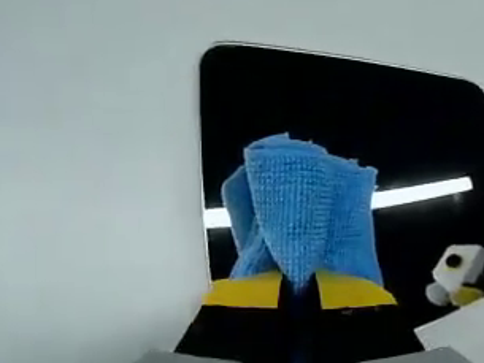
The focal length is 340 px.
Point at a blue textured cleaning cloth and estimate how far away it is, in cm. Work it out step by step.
Location: (297, 200)
Opposite edges: (296, 142), (305, 286)
Apparent size = √((305 - 296)² + (286 - 142)²) = 144 px
Actual size ≈ 5.5 cm
Distance from the camera = focal length · actual size / apparent size = 340 · 5.5 / 144 = 13.0 cm
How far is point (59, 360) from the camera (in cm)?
8.7
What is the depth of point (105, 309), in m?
0.106
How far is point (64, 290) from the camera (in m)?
0.102
